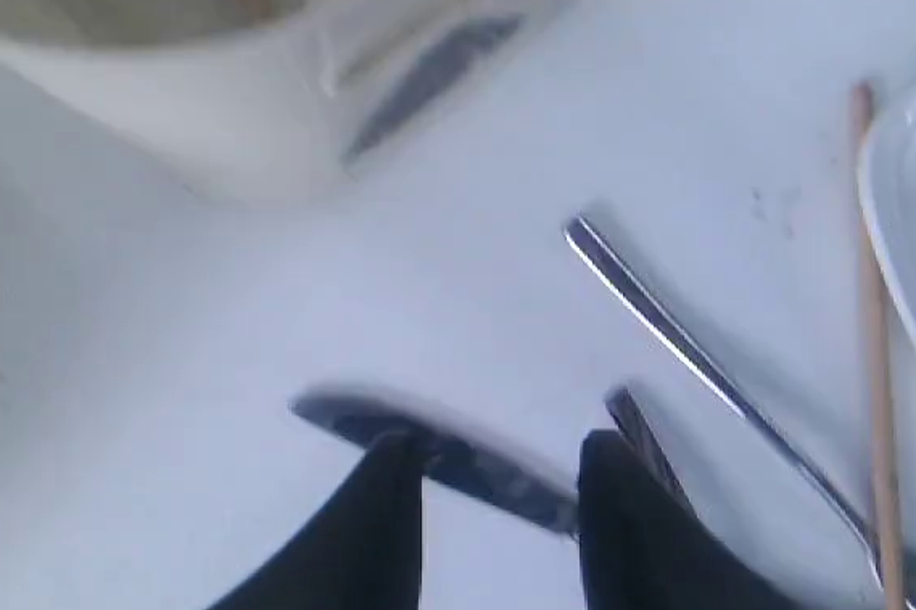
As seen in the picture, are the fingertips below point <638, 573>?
no
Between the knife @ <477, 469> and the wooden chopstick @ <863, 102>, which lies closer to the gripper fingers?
the knife
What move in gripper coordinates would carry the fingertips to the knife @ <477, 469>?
6 mm left / 76 mm down / 117 mm forward
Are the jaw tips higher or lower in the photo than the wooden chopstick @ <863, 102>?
lower
